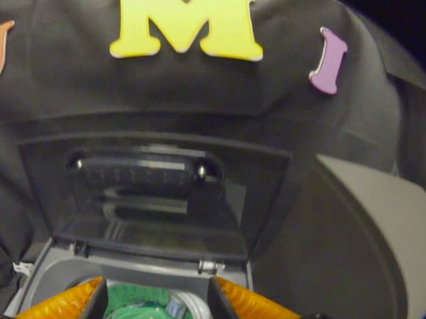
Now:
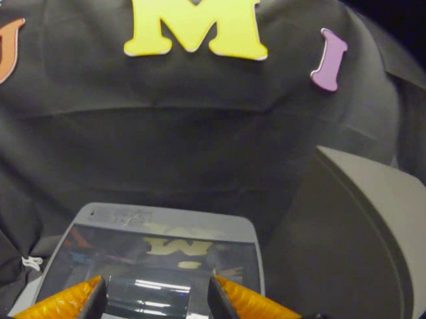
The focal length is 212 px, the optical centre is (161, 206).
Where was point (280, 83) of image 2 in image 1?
[276, 85]
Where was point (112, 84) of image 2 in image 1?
[99, 87]
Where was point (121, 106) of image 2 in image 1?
[109, 110]
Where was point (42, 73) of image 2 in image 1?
[30, 77]
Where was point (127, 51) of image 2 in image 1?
[113, 53]
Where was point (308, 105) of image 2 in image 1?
[306, 109]
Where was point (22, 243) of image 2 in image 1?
[12, 249]
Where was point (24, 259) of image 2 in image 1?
[16, 265]
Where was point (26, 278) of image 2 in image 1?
[17, 283]
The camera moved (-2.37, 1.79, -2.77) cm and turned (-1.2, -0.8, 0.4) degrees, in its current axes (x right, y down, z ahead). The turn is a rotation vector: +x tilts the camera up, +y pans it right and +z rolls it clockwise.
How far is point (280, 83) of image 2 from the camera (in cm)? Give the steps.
In image 1: (276, 85)
Lens distortion: too large to triangulate
Depth ≈ 42.9 cm
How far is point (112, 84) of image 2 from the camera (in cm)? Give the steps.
In image 1: (99, 87)
Lens distortion: too large to triangulate
Depth ≈ 46.5 cm
